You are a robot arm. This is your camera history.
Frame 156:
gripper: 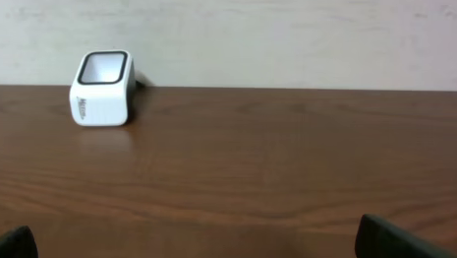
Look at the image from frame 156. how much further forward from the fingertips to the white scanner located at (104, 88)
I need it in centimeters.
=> approx. 38.4 cm
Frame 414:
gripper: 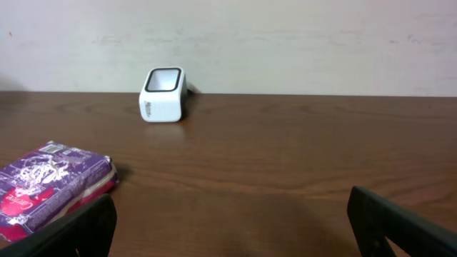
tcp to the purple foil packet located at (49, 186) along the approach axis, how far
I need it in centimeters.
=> approx. 14.1 cm
